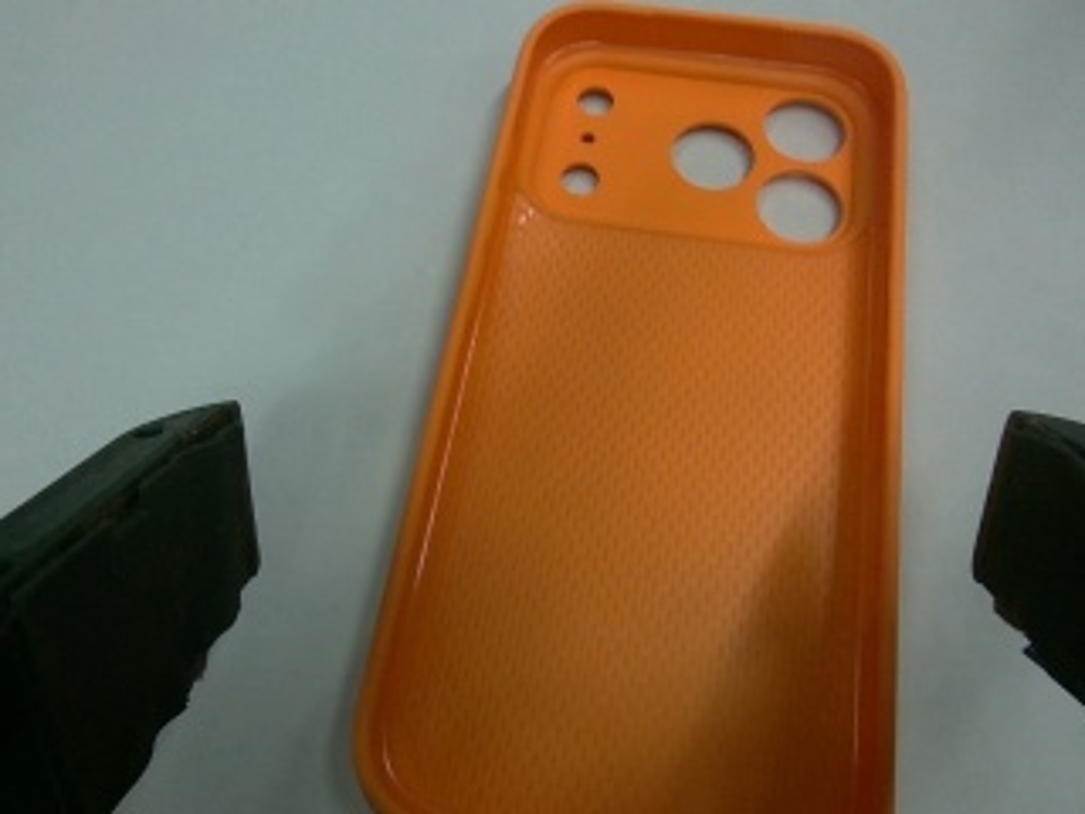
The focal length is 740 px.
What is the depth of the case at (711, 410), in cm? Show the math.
True size ≈ 7.7 cm
Edges: (431, 405), (895, 414)
Size in pixels = √((895 − 431)² + (414 − 405)²) = 464 px
Distance from the camera = focal length × true size ÷ size in pixels = 740 × 7.7 ÷ 464 = 12.3 cm
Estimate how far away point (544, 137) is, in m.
0.15
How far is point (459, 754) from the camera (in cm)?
11.0
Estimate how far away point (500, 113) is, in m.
0.16
